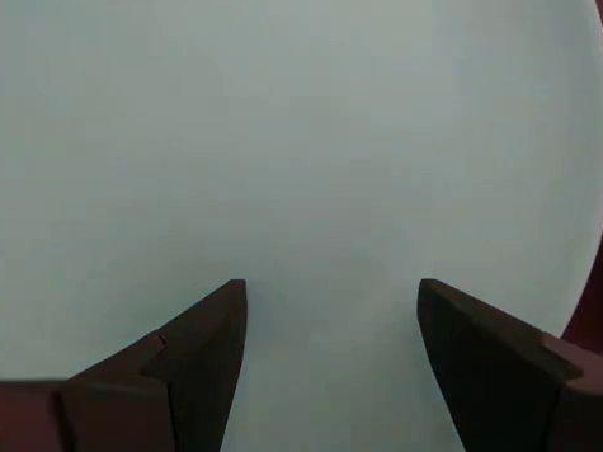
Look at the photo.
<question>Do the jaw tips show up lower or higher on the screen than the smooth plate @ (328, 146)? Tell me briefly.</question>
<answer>The jaw tips are lower in the image.</answer>
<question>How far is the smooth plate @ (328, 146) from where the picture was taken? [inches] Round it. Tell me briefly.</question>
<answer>Roughly 5 in.</answer>
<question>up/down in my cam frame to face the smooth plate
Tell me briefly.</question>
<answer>Head up to aim at the smooth plate.</answer>
